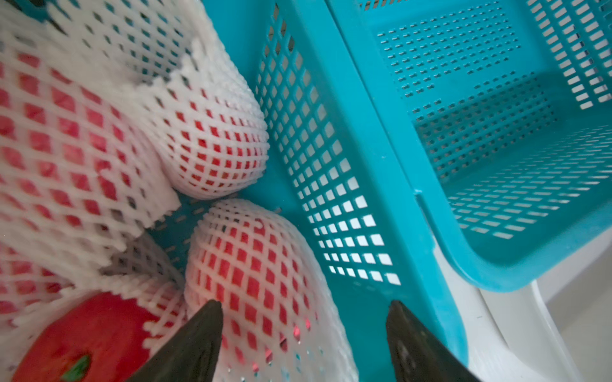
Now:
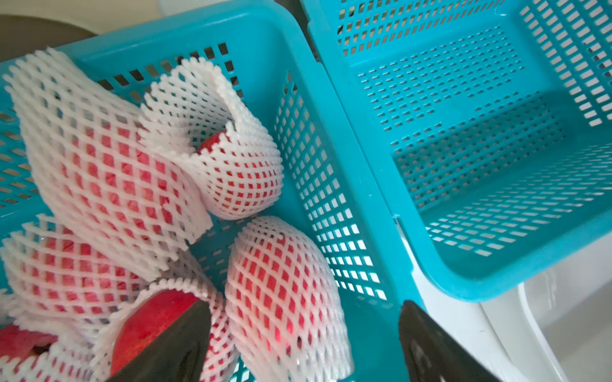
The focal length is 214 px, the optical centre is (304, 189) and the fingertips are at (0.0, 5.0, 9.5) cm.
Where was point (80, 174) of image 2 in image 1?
out of view
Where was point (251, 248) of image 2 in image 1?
[218, 241]
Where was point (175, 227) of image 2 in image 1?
[121, 203]
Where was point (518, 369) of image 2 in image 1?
[516, 355]
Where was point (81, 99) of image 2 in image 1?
out of view
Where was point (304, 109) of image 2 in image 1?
[295, 54]
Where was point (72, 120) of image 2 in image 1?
out of view
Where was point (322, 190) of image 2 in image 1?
[317, 159]
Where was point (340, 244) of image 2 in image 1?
[339, 223]
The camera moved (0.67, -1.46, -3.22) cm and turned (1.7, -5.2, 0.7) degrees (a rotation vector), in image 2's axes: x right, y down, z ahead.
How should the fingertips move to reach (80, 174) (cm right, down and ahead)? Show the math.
Same point in image 1: out of view, so can't triangulate
Depth: about 12.0 cm
Right of the camera = (x - centre x) * depth / focal length = (80 - 304) * 12.0 / 214 = -12.6 cm
Down from the camera = (y - centre y) * depth / focal length = (174 - 189) * 12.0 / 214 = -0.8 cm
From the fingertips = (right, down, depth) - fingertips = (-12.6, -0.8, 12.0) - (0.0, 5.0, 9.5) = (-12.6, -5.8, 2.5) cm
Would the fingertips close on that exact spot? no
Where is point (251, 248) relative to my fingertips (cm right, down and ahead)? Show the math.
Same point in image 1: (218, 241)
Lens distortion: small, but non-square pixels can throw off triangulation
Depth: about 15.7 cm
Right of the camera: about -3.9 cm
Down from the camera: about 4.1 cm
From the fingertips = (right, down, depth) - fingertips = (-3.9, 4.1, 15.7) - (0.0, 5.0, 9.5) = (-3.9, -0.9, 6.2) cm
Would the fingertips close on that exact spot? no
